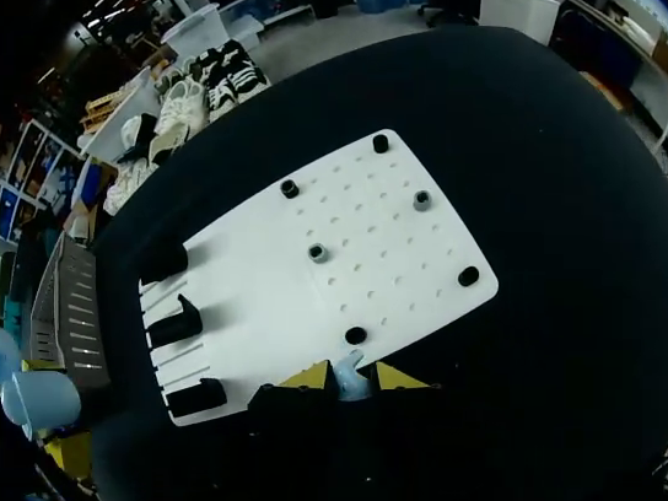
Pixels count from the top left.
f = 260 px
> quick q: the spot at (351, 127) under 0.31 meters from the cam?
Yes
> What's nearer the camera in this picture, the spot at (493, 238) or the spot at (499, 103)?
Should be the spot at (493, 238).
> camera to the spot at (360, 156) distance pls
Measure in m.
Around 0.199 meters.
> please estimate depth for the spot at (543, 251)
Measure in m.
That's 0.148 meters.
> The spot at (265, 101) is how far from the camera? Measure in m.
That's 0.271 meters.
